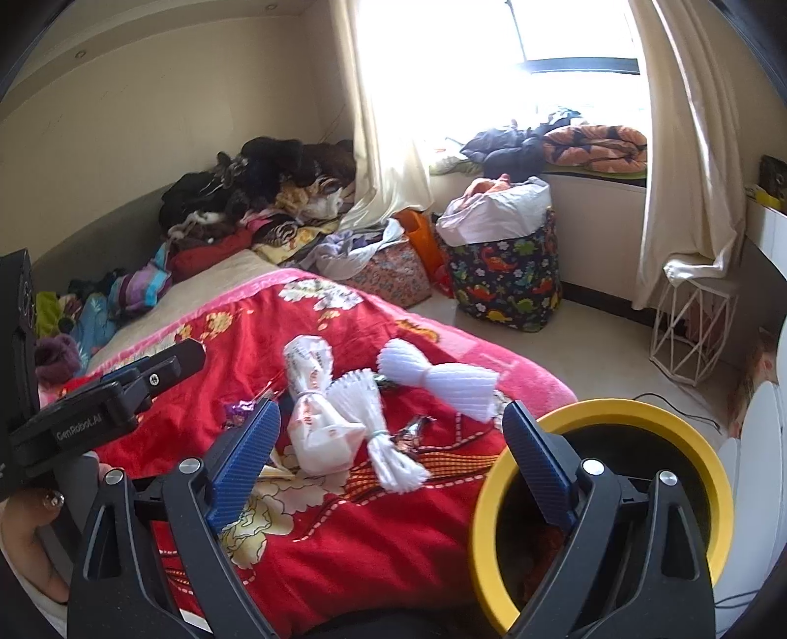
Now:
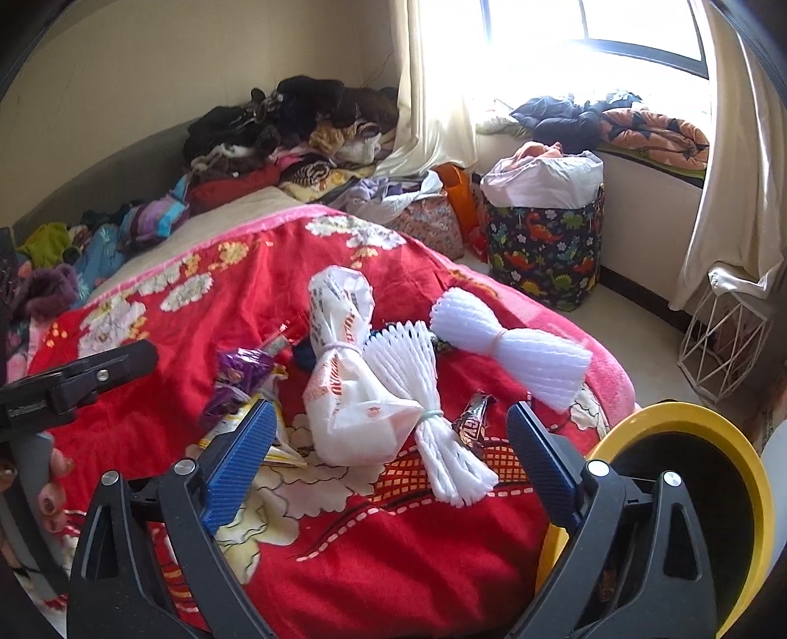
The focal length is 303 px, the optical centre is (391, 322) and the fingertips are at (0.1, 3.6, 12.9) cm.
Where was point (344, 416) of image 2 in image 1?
[314, 437]
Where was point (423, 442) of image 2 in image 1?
[371, 452]
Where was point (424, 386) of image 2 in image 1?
[370, 414]
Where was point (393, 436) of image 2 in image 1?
[348, 449]
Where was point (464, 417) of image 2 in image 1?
[402, 433]
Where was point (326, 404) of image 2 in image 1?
[302, 431]
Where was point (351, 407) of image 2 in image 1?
[318, 431]
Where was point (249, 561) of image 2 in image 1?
[259, 546]
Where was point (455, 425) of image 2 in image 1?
[393, 439]
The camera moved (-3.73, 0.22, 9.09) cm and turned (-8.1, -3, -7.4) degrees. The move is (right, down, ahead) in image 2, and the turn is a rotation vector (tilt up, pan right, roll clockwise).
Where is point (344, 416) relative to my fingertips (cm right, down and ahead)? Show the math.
Same point in image 1: (314, 437)
Lens distortion: too large to triangulate
Depth by eye ≈ 16.7 cm
Right of the camera ≈ -2.7 cm
Down from the camera ≈ 5.4 cm
Offset = (right, down, depth) - fingertips = (-2.7, 5.4, 16.7) - (0.1, 3.6, 12.9) = (-2.8, 1.8, 3.8) cm
Between the fingers? no
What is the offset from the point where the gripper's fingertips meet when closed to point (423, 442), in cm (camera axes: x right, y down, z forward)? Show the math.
Same point in image 1: (371, 452)
Lens distortion: too large to triangulate
Depth by eye ≈ 18.0 cm
Right of the camera ≈ 2.0 cm
Down from the camera ≈ 7.6 cm
Offset = (right, down, depth) - fingertips = (2.0, 7.6, 18.0) - (0.1, 3.6, 12.9) = (1.9, 4.0, 5.1) cm
Between the fingers? no
